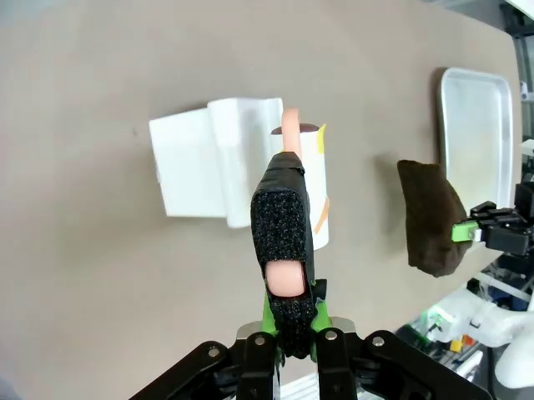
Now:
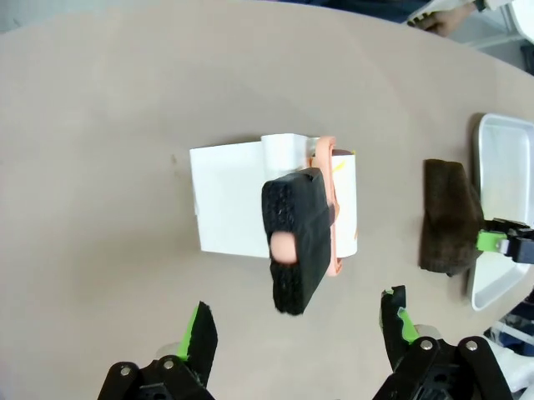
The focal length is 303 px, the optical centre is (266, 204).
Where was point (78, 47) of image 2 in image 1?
[39, 41]
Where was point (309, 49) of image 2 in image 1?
[258, 16]
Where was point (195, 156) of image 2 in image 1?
[154, 127]
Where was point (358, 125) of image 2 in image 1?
[312, 85]
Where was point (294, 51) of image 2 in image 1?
[244, 19]
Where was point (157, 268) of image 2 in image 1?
[129, 235]
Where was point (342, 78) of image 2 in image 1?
[293, 41]
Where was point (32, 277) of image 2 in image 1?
[18, 257]
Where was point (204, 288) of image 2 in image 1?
[174, 250]
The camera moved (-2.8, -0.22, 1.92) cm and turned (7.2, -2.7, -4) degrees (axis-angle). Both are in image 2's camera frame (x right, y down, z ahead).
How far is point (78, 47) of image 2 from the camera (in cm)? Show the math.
In image 1: (39, 41)
Lens distortion: too large to triangulate
Depth by eye ≈ 22.9 cm
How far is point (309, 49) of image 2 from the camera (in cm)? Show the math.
In image 1: (258, 16)
Lens distortion: too large to triangulate
Depth by eye ≈ 30.8 cm
